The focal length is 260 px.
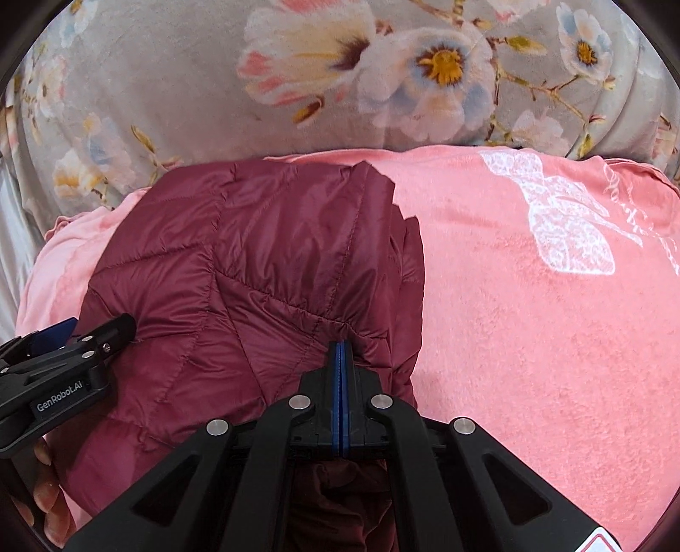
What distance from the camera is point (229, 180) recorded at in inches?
6.80

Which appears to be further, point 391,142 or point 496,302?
point 391,142

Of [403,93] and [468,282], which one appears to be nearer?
[468,282]

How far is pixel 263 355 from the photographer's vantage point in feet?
0.38

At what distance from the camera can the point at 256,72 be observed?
23.7 cm

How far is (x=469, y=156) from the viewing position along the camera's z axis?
0.32 metres

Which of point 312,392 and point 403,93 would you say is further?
point 403,93

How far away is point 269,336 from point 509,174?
0.36 metres

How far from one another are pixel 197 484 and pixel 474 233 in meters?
0.26

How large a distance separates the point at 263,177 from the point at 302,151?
0.24m

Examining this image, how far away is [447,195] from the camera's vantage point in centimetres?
26.1

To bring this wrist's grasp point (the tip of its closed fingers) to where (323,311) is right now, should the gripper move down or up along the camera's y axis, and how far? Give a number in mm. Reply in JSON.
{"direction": "up", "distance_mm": 25}

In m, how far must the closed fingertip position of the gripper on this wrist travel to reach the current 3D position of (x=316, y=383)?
0.04

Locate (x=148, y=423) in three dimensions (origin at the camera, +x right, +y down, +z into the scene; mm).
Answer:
(-93, 67, 88)

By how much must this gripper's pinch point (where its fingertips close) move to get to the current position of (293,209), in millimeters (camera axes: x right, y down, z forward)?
(-27, -77, 8)

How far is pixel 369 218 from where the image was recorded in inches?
4.81

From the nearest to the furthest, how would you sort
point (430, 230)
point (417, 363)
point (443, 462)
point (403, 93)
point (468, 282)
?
point (443, 462), point (417, 363), point (468, 282), point (430, 230), point (403, 93)

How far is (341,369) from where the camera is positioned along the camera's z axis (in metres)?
0.10

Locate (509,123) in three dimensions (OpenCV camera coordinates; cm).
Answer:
(28.0, -26.8, 31.0)

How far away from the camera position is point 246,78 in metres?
0.24

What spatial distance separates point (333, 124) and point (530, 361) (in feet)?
1.18

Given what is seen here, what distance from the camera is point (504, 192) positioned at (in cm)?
26.0

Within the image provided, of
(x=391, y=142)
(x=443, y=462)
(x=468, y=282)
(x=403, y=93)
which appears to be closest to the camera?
(x=443, y=462)

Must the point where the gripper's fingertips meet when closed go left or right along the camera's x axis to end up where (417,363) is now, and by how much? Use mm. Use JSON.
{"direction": "right", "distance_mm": 45}

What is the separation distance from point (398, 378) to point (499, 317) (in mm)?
93

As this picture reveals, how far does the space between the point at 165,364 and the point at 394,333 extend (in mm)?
118

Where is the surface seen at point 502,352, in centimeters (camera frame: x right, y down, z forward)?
(10.2, 4.3, 14.1)
